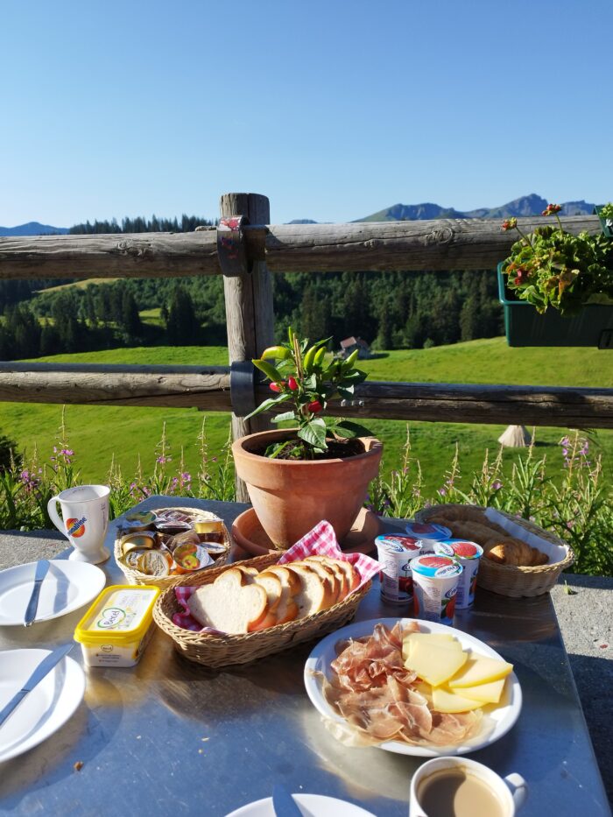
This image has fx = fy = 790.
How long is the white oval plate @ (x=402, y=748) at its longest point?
About 0.231 m

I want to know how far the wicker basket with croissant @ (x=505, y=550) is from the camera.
About 1.109 m

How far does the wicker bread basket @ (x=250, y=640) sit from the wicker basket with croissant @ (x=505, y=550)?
About 0.410 m

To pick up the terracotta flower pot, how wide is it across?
About 0.193 m

